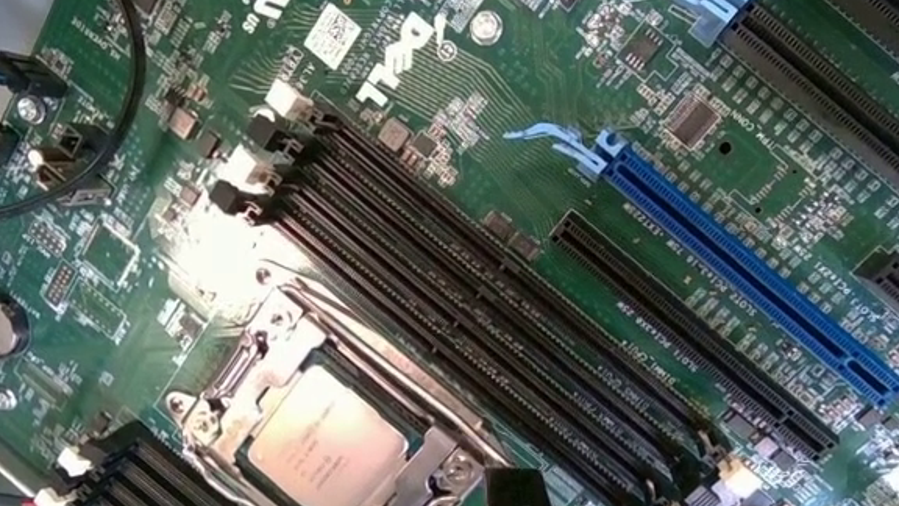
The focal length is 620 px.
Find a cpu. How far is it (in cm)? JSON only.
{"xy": [319, 438], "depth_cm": 18.5}
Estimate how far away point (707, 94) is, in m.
0.15
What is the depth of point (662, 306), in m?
0.15
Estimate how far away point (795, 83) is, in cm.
13.6
